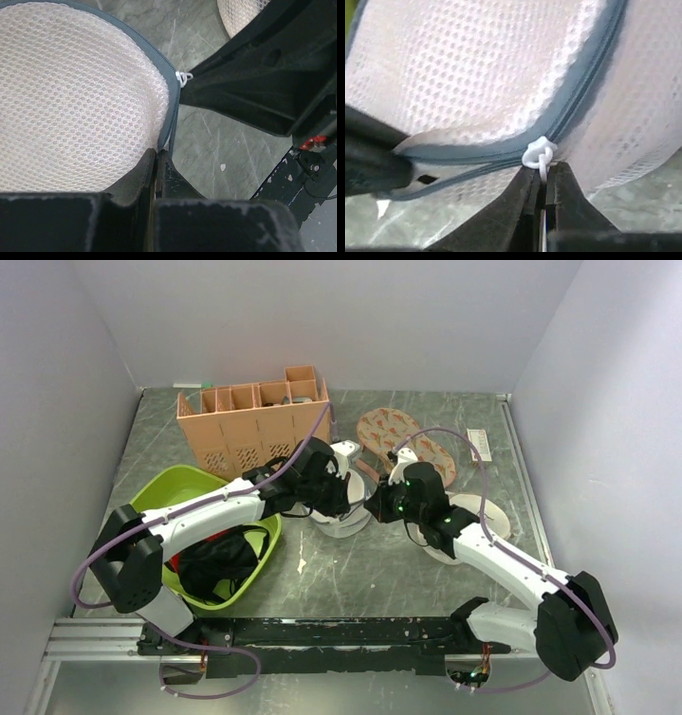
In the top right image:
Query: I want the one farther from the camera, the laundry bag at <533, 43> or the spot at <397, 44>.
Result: the spot at <397, 44>
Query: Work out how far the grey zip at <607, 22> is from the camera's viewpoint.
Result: approximately 5.1in
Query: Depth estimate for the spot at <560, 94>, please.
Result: approximately 5.1in
